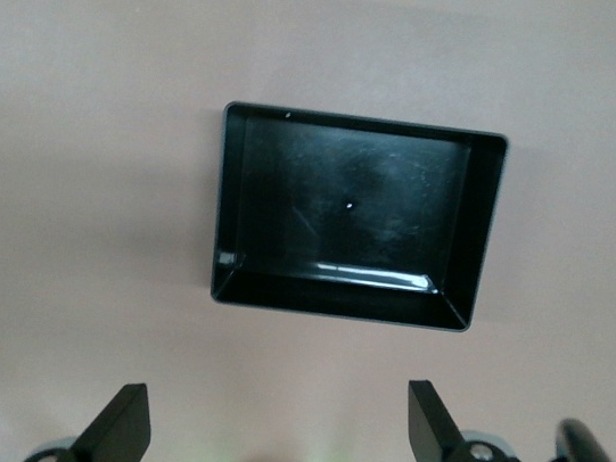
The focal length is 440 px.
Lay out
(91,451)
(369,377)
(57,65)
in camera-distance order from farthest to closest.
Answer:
1. (369,377)
2. (57,65)
3. (91,451)

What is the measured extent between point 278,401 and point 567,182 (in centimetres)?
52.7

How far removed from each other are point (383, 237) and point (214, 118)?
11.07 inches

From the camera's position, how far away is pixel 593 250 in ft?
1.998

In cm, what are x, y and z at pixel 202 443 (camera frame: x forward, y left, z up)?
(71.7, 17.3, -34.7)

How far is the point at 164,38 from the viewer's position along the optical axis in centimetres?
56.7

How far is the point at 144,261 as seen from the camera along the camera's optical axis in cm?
64.5

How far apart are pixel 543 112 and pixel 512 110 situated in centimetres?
4.0

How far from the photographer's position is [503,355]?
0.654 m

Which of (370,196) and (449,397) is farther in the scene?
(449,397)

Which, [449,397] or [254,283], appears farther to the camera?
[449,397]

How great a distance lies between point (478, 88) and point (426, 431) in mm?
536

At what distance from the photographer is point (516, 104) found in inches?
22.31

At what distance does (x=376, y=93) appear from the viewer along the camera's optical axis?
573 millimetres

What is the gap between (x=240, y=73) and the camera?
0.574 meters

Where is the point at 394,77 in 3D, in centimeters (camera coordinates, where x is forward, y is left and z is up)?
(56.6, -11.2, 19.8)

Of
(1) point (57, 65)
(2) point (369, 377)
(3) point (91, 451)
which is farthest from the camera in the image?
(2) point (369, 377)

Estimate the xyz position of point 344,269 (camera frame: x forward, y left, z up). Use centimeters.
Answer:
(62.8, -5.2, -5.4)

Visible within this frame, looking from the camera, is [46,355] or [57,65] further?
[46,355]

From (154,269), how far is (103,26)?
0.334 metres

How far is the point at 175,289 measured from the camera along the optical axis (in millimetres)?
654

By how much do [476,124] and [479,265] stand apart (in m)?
0.188

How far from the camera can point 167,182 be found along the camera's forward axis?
61.5cm
